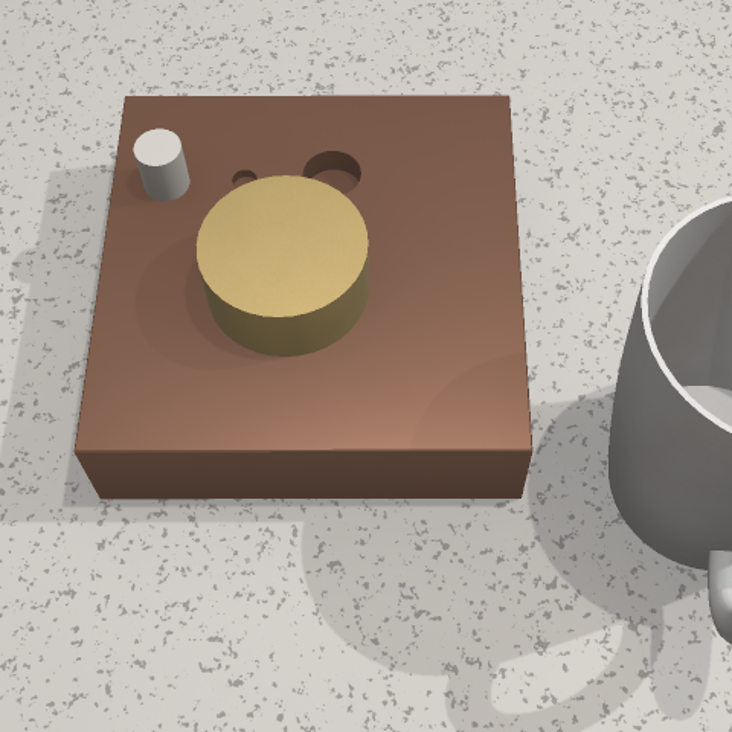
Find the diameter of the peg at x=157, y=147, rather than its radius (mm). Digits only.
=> 16
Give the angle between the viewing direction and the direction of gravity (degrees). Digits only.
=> 29
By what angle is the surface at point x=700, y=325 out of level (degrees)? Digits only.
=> 85
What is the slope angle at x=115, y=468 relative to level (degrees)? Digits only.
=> 90
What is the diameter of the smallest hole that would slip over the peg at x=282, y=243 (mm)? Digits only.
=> 54
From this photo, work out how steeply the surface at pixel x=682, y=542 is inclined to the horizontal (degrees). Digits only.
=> 83
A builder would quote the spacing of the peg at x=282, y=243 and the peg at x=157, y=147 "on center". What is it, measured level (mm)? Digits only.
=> 62
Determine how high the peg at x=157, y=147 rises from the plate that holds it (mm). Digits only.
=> 19
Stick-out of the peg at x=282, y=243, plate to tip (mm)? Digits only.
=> 24
